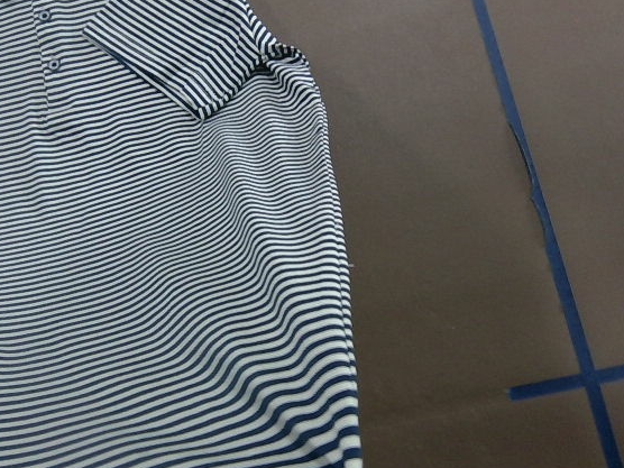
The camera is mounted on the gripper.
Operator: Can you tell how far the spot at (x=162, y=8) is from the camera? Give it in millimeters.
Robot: Estimated at 450mm.
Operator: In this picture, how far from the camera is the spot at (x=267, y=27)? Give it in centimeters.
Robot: 45.3cm.
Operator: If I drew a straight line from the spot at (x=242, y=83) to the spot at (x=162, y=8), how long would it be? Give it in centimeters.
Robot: It comes to 10.8cm.
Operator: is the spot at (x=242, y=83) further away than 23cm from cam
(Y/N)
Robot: Y.
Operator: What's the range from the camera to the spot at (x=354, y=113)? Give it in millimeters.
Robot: Maybe 429mm.
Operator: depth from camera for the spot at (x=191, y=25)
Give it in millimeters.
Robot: Somewhere near 441mm.
